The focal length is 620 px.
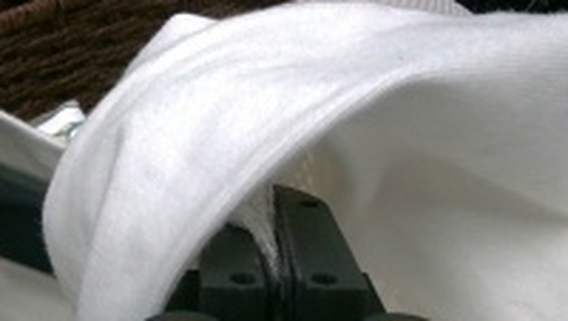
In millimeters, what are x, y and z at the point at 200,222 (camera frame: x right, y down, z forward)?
(-12, 9, 85)

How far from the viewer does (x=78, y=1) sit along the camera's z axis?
243 mm

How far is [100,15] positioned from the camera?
9.99 inches

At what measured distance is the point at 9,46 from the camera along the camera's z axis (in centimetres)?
22.9

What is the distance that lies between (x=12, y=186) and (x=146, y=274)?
0.07m

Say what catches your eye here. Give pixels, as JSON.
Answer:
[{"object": "cloth", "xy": [242, 92]}]

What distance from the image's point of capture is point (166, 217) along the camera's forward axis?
3.44 inches

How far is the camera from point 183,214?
86 mm

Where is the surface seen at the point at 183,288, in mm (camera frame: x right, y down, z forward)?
(-15, 18, 87)

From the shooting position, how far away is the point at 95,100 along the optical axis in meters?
0.27

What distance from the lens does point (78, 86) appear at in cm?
26.0

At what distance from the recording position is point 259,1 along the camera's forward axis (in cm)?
31.8
